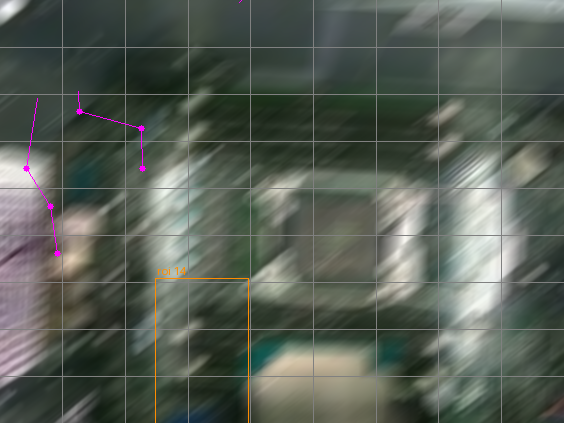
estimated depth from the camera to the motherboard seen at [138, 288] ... 12.6 inches
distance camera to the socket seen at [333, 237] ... 12.5 inches
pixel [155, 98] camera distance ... 12.8 inches
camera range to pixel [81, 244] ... 11.7 inches
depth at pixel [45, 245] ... 11.3 inches
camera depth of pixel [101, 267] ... 12.6 inches
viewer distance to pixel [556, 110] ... 12.4 inches
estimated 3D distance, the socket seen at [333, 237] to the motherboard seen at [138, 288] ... 4.9 inches
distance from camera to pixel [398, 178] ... 12.7 inches
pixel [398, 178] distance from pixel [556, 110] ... 4.2 inches
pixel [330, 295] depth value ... 12.5 inches
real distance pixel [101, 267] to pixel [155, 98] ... 4.3 inches
